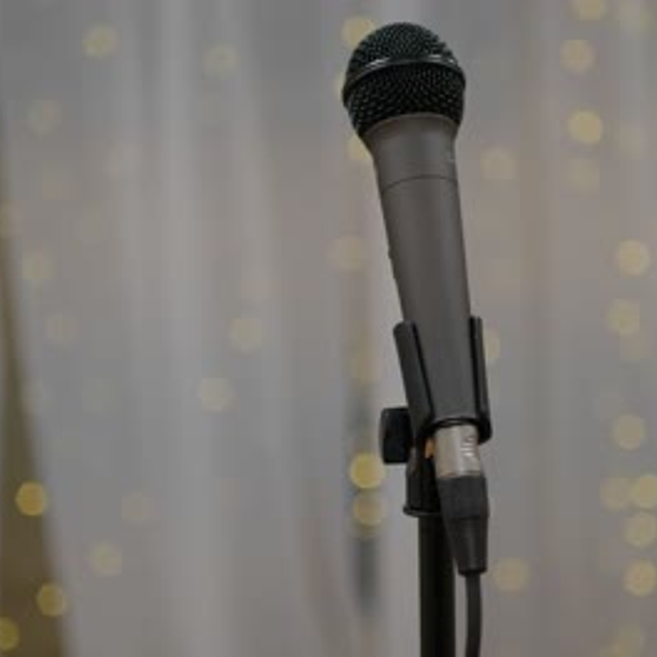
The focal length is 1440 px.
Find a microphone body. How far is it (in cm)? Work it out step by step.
Location: (429, 255)
Edges: (406, 115), (461, 474)
Apparent size = sqrt((461 - 406)**2 + (474 - 115)**2) = 363 px
True size ~ 14.9 cm
Distance from the camera = focal length * true size / apparent size = 1440 * 14.9 / 363 = 59.1 cm
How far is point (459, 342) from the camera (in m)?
0.578
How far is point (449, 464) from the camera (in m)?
0.563
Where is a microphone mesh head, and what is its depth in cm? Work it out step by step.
Location: (401, 78)
Edges: (347, 83), (461, 70)
Apparent size = sqrt((461 - 347)**2 + (83 - 70)**2) = 115 px
True size ~ 4.9 cm
Distance from the camera = focal length * true size / apparent size = 1440 * 4.9 / 115 = 61.4 cm
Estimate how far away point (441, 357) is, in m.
0.575
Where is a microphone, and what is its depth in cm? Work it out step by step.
Location: (426, 262)
Edges: (396, 23), (471, 571)
Apparent size = sqrt((471 - 396)**2 + (571 - 23)**2) = 553 px
True size ~ 22.7 cm
Distance from the camera = focal length * true size / apparent size = 1440 * 22.7 / 553 = 59.1 cm
